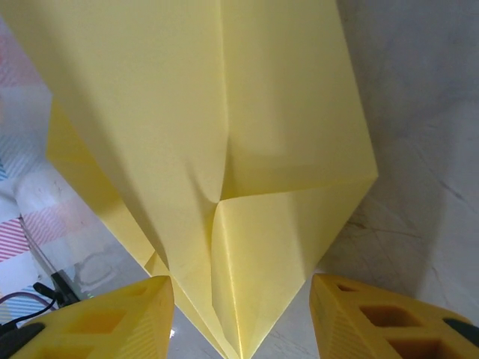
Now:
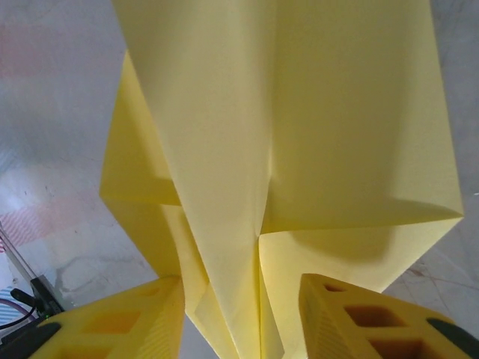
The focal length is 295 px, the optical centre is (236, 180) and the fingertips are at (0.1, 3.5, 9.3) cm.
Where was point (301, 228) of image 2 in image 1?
[255, 193]
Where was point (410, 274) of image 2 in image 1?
[354, 227]
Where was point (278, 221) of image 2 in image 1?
[236, 185]
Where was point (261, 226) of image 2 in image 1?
[221, 192]
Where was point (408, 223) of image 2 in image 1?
[338, 183]
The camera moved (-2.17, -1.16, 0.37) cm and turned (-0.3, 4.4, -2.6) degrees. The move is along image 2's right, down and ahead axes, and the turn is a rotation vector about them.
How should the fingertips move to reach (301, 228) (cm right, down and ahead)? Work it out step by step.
Same point in image 1: (255, 193)
Lens distortion: small
Without the rotation = (255, 193) rotated by (0.3, -4.4, 2.6) degrees = (232, 192)
Parallax in x = 232 − 301 = -69 px
Pixels from centre = 232 − 236 = -4 px
Depth = (focal length × move right − pixels from centre × move ahead) / parallax = (295 × (-2.17) − (-4) × 0.37) / (-69) = (-640.15 − (-1.48)) / (-69) = -638.67 / (-69) = 9.3 cm
Right of the camera = (x − centre x) × depth / focal length = (301 − 236) × 9.3 / 295 = 2.0 cm
Down from the camera = (y − centre y) × depth / focal length = (228 − 180) × 9.3 / 295 = 1.5 cm
From the fingertips = (right, down, depth) − fingertips = (2.0, 1.5, 9.3) − (0.1, 3.5, 9.3) = (1.9, -2.0, 0.0) cm
Is that point where the fingertips would close? maybe
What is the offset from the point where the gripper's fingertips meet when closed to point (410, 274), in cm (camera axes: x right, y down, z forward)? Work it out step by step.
Same point in image 1: (354, 227)
Lens distortion: small
Without the rotation = (354, 227) rotated by (0.3, -4.4, 2.6) degrees = (326, 229)
Parallax in x = 326 − 410 = -84 px
Pixels from centre = 326 − 236 = 90 px
Depth = (focal length × move right − pixels from centre × move ahead) / parallax = (295 × (-2.17) − 90 × 0.37) / (-84) = (-640.15 − 33.3) / (-84) = -673.45 / (-84) = 8.0 cm
Right of the camera = (x − centre x) × depth / focal length = (410 − 236) × 8.0 / 295 = 4.7 cm
Down from the camera = (y − centre y) × depth / focal length = (274 − 180) × 8.0 / 295 = 2.5 cm
From the fingertips = (right, down, depth) − fingertips = (4.7, 2.5, 8.0) − (0.1, 3.5, 9.3) = (4.6, -1.0, -1.3) cm
Is that point where the fingertips would close? maybe
